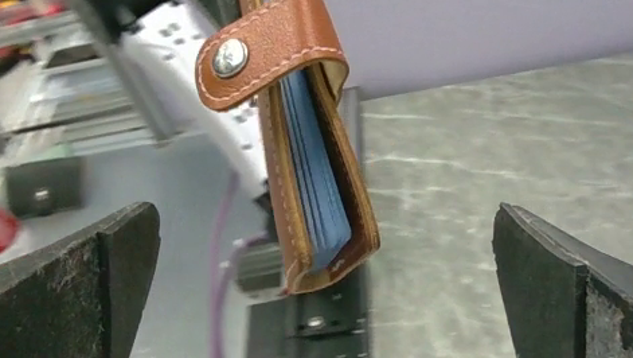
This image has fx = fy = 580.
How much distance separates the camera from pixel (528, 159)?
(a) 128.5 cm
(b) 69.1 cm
b

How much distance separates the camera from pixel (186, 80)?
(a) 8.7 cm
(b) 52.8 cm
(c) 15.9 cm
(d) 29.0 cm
b

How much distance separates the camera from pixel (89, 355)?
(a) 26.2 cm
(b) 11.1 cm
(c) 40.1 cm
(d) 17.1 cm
b

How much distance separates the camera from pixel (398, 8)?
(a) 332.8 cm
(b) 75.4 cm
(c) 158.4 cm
b

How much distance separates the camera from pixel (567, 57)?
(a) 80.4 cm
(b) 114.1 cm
a

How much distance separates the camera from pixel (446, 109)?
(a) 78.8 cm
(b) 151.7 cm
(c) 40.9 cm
a

